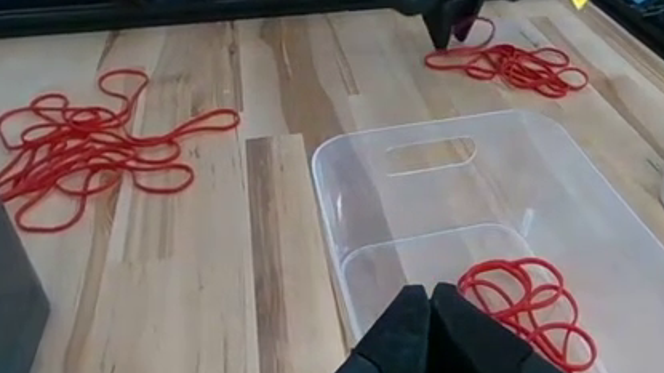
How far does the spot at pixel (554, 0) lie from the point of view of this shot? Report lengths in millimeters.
I'd say 601 mm.
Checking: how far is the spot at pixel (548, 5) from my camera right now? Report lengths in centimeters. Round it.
Maybe 59 cm.
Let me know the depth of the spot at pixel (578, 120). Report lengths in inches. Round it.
The depth is 16 in.
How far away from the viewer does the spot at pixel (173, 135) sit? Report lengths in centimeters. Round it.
It's roughly 42 cm from the lens.
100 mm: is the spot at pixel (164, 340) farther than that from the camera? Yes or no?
yes
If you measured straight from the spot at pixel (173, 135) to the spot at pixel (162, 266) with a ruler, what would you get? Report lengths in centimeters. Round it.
Around 13 cm.
